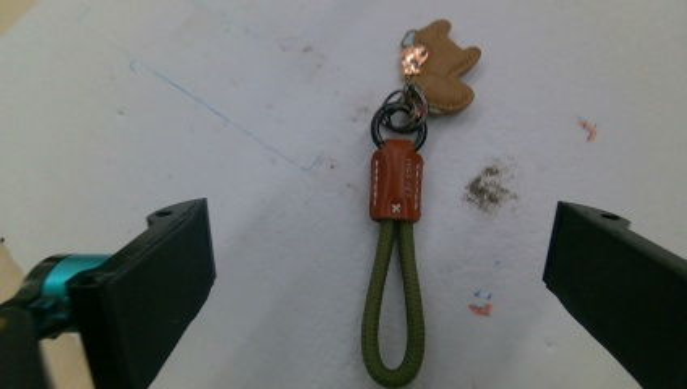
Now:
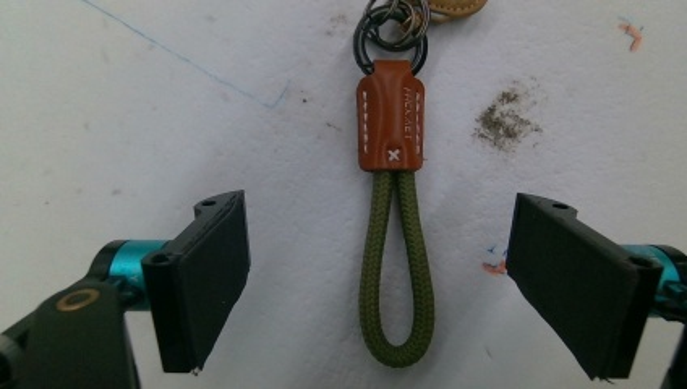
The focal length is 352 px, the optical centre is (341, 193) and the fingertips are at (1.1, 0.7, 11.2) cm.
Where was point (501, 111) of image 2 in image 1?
[485, 181]
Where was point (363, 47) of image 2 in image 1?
[378, 129]
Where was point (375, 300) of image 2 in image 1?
[374, 326]
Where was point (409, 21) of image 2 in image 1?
[412, 113]
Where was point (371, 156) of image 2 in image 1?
[379, 208]
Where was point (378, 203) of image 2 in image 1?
[382, 245]
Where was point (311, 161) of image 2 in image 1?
[333, 212]
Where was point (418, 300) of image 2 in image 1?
[411, 328]
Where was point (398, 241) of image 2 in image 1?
[397, 280]
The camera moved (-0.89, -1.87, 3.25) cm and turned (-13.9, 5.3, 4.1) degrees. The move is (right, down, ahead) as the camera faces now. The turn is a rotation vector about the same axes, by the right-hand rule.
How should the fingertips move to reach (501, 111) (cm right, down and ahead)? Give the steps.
Same point in image 1: (485, 181)
Lens distortion: small
Without the rotation = (485, 181) rotated by (13.9, -5.3, -4.1) degrees = (449, 86)
Disparity in x = 449 − 501 = -52 px
Pixels from centre = 449 − 341 = 108 px
Depth = (focal length × move right − pixels from centre × move ahead) / disparity = (352 × (-0.89) − 108 × 3.25) / (-52) = (-313.28 − 351) / (-52) = -664.28 / (-52) = 12.8 cm
Right of the camera = (x − centre x) × depth / focal length = (501 − 341) × 12.8 / 352 = 5.8 cm
Down from the camera = (y − centre y) × depth / focal length = (111 − 193) × 12.8 / 352 = -3.0 cm
Offset = (right, down, depth) − fingertips = (5.8, -3.0, 12.8) − (1.1, 0.7, 11.2) = (4.7, -3.7, 1.6) cm
Would the fingertips close on that exact spot? no
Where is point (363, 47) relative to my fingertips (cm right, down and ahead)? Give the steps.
Same point in image 1: (378, 129)
Lens distortion: small
Without the rotation = (378, 129) rotated by (13.9, -5.3, -4.1) degrees = (339, 34)
Disparity in x = 339 − 363 = -24 px
Pixels from centre = 339 − 341 = -2 px
Depth = (focal length × move right − pixels from centre × move ahead) / disparity = (352 × (-0.89) − (-2) × 3.25) / (-24) = (-313.28 − (-6.5)) / (-24) = -306.78 / (-24) = 12.8 cm
Right of the camera = (x − centre x) × depth / focal length = (363 − 341) × 12.8 / 352 = 0.8 cm
Down from the camera = (y − centre y) × depth / focal length = (47 − 193) × 12.8 / 352 = -5.3 cm
Offset = (right, down, depth) − fingertips = (0.8, -5.3, 12.8) − (1.1, 0.7, 11.2) = (-0.3, -6.0, 1.6) cm
Would the fingertips close on that exact spot? no
